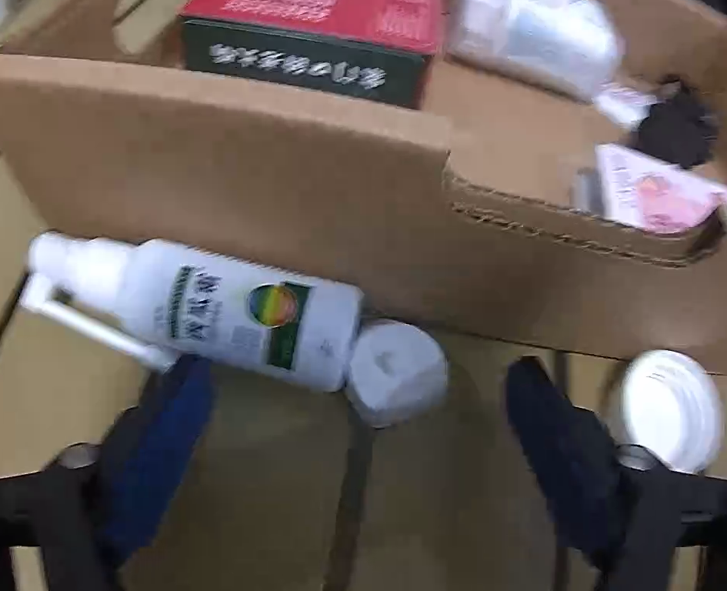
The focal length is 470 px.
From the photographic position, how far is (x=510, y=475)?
0.386 feet

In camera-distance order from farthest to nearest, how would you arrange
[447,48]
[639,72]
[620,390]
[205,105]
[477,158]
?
[639,72], [447,48], [477,158], [620,390], [205,105]

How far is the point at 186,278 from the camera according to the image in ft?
0.35

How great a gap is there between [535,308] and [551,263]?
0.02m

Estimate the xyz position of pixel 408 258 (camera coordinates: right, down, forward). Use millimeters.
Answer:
(10, -8, 104)

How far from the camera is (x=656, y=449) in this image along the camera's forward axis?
0.357 feet

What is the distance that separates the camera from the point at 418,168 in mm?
82

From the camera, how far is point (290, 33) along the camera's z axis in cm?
15.0

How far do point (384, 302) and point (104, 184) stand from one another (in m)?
0.07

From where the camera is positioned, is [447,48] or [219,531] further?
[447,48]

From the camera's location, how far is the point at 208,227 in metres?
0.11

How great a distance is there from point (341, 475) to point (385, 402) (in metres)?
0.02

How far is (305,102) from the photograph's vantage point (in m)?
0.08

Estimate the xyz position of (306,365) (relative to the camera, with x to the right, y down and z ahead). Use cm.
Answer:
(-1.2, 1.5, 10.3)

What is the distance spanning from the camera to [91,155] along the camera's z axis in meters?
0.09

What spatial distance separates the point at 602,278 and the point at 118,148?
112 millimetres

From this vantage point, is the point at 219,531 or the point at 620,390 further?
the point at 620,390

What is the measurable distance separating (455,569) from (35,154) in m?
0.14

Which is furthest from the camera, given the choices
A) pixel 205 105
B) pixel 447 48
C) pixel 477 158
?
pixel 447 48

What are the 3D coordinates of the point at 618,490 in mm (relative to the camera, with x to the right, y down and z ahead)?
(44, 36, 70)

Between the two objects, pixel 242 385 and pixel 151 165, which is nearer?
pixel 151 165

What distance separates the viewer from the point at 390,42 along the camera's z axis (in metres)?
0.15
